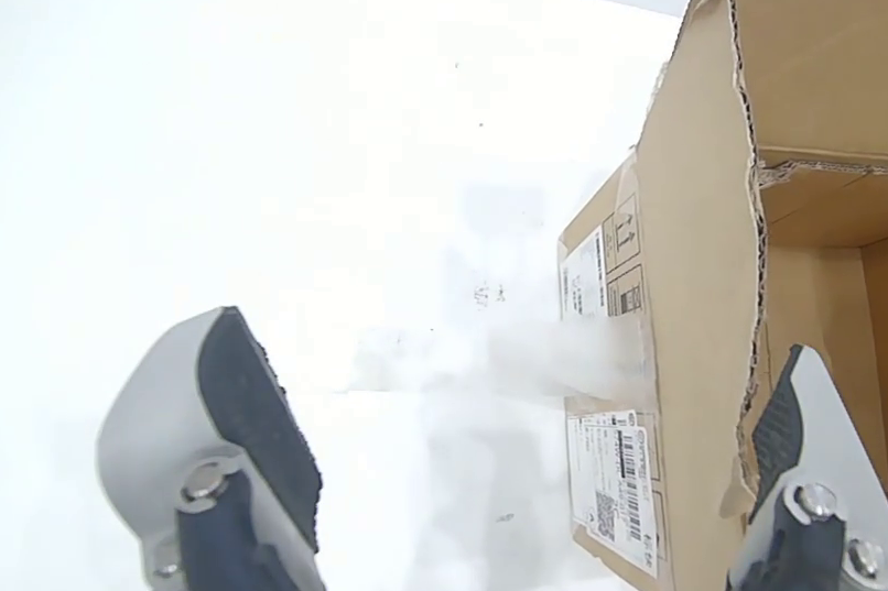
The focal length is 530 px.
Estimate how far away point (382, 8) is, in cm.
41.6
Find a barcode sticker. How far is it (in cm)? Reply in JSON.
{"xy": [609, 455], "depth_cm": 30.2}
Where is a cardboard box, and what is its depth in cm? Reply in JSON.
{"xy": [878, 84], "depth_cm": 26.4}
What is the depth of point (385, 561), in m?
0.362
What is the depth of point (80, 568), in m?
0.318
